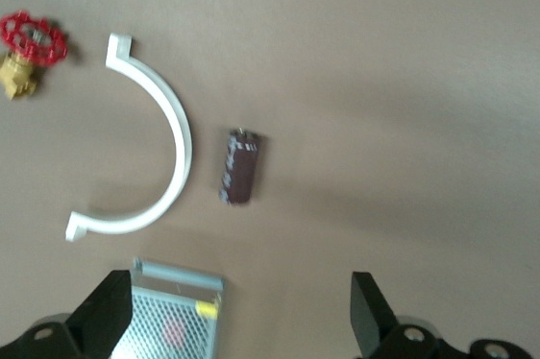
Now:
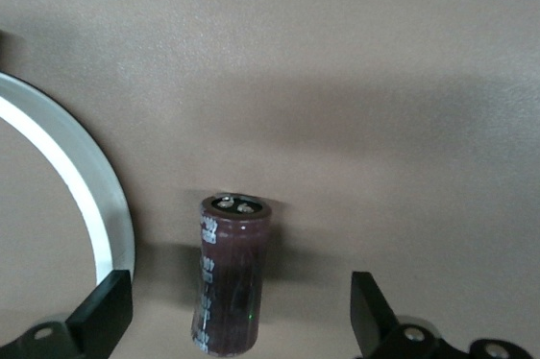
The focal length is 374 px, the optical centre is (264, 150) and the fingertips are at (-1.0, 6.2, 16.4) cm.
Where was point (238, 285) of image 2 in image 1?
[244, 171]
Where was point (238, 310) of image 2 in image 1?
[243, 183]
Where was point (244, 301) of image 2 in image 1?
[246, 179]
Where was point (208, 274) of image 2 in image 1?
[230, 165]
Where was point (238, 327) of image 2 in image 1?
[243, 191]
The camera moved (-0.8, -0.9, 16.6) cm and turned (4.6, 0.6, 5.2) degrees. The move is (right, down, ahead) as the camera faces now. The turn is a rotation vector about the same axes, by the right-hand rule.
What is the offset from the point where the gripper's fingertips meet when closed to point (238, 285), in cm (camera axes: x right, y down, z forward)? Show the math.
Match in image 1: (244, 171)
Lens distortion: small
Corrected for the turn = (244, 171) rotated by (-4.6, -0.6, -5.2) degrees = (243, 203)
Shift in y = 203 - 285 = -82 px
Pixels from centre = 203 - 150 = 53 px
Depth = (focal length × move down - pixels from centre × move ahead) / shift = (374 × (-0.9) - 53 × 16.6) / (-82) = (-336.6 - 879.8) / (-82) = -1216.4 / (-82) = 14.8 cm
Right of the camera = (x - centre x) × depth / focal length = (238 - 264) × 14.8 / 374 = -1.0 cm
Down from the camera = (y - centre y) × depth / focal length = (285 - 150) × 14.8 / 374 = 5.3 cm
Offset = (right, down, depth) - fingertips = (-1.0, 5.3, 14.8) - (-1.0, 6.2, 16.4) = (0.0, -0.9, -1.6) cm
Between the fingers? yes
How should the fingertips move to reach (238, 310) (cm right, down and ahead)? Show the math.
Match in image 1: (243, 183)
Lens distortion: small
Corrected for the turn = (243, 183) rotated by (-4.6, -0.6, -5.2) degrees = (243, 216)
Shift in y = 216 - 310 = -94 px
Pixels from centre = 216 - 150 = 66 px
Depth = (focal length × move down - pixels from centre × move ahead) / shift = (374 × (-0.9) - 66 × 16.6) / (-94) = (-336.6 - 1095.6) / (-94) = -1432.2 / (-94) = 15.2 cm
Right of the camera = (x - centre x) × depth / focal length = (238 - 264) × 15.2 / 374 = -1.1 cm
Down from the camera = (y - centre y) × depth / focal length = (310 - 150) × 15.2 / 374 = 6.5 cm
Offset = (right, down, depth) - fingertips = (-1.1, 6.5, 15.2) - (-1.0, 6.2, 16.4) = (-0.1, 0.3, -1.2) cm
Between the fingers? yes
